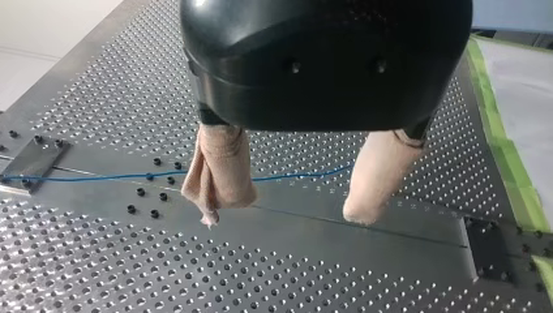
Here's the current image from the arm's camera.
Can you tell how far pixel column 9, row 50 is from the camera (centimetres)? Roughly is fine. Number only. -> 184
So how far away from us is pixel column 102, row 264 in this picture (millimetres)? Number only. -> 451
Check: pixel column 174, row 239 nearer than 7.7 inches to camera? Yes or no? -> No
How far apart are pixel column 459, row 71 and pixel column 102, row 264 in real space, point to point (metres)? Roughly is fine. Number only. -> 0.81
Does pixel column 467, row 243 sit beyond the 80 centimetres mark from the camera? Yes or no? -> No
